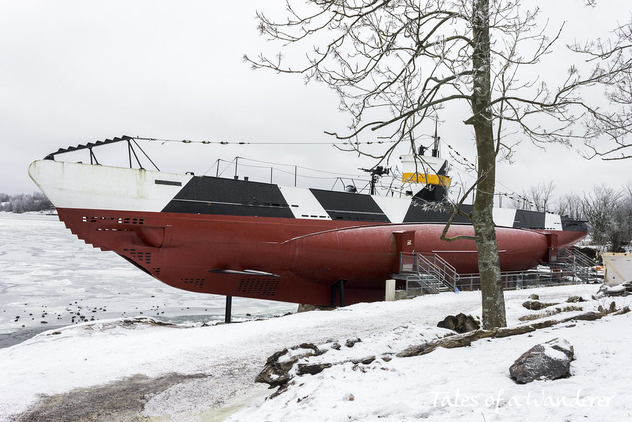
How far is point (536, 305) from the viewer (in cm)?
1020

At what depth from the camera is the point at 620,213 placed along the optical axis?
4975 cm

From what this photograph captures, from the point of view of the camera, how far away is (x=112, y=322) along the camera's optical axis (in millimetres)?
10336

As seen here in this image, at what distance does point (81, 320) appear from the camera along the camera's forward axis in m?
14.8

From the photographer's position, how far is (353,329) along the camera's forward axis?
894 centimetres

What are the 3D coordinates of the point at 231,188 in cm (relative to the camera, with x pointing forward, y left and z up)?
(1443, 283, 75)

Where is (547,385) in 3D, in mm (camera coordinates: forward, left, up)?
(3922, -2117, -1590)

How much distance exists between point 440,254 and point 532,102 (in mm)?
12545

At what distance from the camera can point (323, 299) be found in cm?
1634

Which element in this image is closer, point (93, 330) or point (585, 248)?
point (93, 330)

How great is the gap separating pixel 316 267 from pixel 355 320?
5670mm

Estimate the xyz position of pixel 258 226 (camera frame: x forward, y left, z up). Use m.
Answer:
(14.45, 1.92, -0.52)

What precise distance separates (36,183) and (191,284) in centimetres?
538

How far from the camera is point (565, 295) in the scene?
13.4 metres

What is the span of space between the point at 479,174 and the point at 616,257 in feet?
41.5

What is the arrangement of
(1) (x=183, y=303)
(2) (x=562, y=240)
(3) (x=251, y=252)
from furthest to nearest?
(2) (x=562, y=240), (1) (x=183, y=303), (3) (x=251, y=252)

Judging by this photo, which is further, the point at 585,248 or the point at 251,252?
the point at 585,248

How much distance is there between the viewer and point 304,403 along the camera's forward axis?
446 centimetres

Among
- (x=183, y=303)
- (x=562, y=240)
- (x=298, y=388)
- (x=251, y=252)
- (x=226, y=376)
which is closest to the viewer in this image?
(x=298, y=388)

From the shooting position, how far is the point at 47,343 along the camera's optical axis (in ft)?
28.5

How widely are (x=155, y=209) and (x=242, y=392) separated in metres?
8.65

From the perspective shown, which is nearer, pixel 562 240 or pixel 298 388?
pixel 298 388

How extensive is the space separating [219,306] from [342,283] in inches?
272
